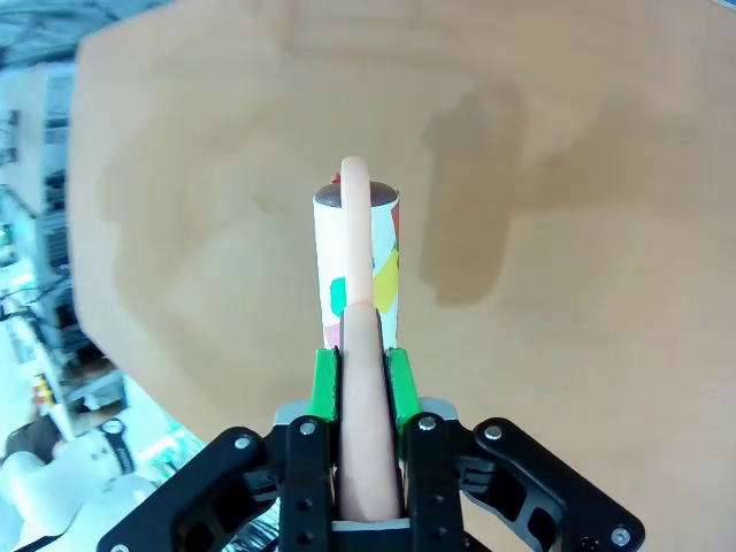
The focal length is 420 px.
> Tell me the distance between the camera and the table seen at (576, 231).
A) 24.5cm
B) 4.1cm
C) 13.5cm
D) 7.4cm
A)
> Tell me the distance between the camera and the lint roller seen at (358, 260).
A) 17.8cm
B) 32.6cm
A)
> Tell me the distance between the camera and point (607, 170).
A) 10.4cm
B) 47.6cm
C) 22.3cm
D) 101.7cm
C)
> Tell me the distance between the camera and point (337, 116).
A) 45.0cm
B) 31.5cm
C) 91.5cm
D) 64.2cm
B)
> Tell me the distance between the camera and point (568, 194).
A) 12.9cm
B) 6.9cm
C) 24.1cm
C)
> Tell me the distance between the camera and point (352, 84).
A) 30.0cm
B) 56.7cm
A)
